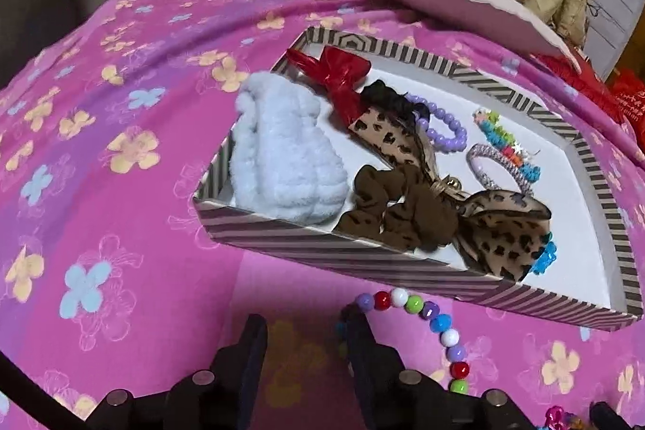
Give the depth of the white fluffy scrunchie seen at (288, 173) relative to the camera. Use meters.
0.119 meters, roughly.

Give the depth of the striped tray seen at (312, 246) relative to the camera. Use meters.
0.131 meters, roughly.

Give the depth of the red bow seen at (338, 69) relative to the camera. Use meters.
0.207 meters, roughly.

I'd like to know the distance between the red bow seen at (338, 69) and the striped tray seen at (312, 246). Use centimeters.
Looks like 16.4 centimeters.

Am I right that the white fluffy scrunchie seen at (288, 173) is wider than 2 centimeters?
yes

